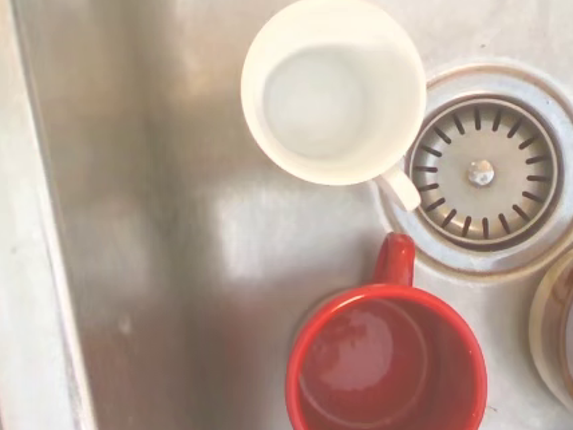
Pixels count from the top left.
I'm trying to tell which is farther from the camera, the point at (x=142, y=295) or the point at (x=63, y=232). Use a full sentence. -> Between the point at (x=142, y=295) and the point at (x=63, y=232), the greater distance from the camera belongs to the point at (x=142, y=295).
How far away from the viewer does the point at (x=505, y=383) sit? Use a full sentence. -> From where the picture was taken, the point at (x=505, y=383) is about 457 mm away.
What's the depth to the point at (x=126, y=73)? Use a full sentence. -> From where the picture was taken, the point at (x=126, y=73) is about 399 mm away.
